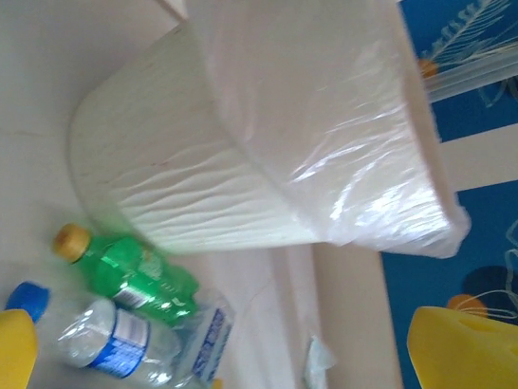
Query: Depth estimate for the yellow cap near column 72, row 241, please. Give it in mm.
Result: The depth is 305 mm.
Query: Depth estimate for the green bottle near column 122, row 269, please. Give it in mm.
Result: The depth is 326 mm.
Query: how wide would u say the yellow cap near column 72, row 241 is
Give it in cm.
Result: Maybe 2.8 cm.
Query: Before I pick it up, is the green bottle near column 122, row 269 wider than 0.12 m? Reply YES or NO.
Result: NO.
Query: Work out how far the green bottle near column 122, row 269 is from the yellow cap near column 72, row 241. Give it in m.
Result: 0.050 m
